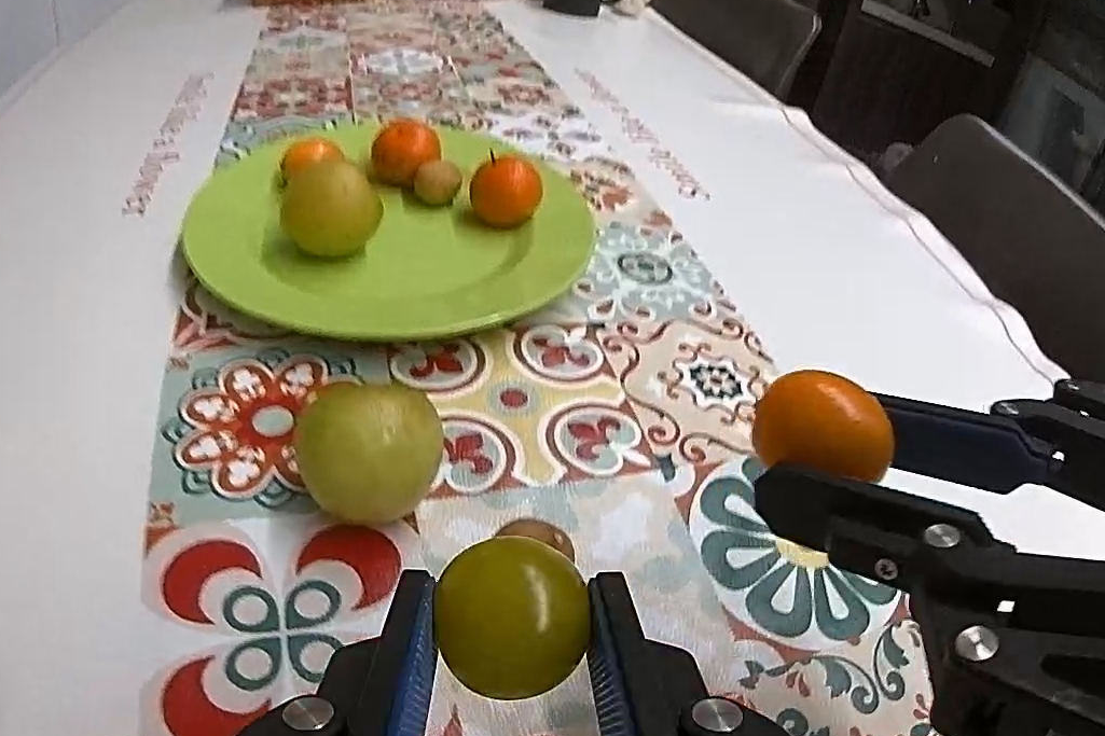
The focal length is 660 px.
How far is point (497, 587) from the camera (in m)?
0.111
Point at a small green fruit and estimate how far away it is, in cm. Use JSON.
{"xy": [511, 619], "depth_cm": 10.9}
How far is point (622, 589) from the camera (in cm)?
11.5
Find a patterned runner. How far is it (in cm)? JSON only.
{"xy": [412, 69], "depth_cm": 55.0}
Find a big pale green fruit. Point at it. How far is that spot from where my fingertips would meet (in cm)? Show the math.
Where the fingertips would meet: at (510, 596), depth ≈ 13.1 cm
Big pale green fruit: at (371, 452), depth ≈ 19.8 cm
Ahead = object depth - fingertip depth = 19.8 - 13.1 = 6.7 cm
Right of the fingertips ≈ -4.2 cm
Down from the fingertips ≈ -2.6 cm
Straight-line distance = sqrt(ahead^2 + right^2 + down^2) = sqrt(6.7^2 + (-4.2)^2 + (-2.6)^2) = 8.3 cm
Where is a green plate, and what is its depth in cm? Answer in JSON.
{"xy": [390, 295], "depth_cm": 30.4}
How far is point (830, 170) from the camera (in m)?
0.541
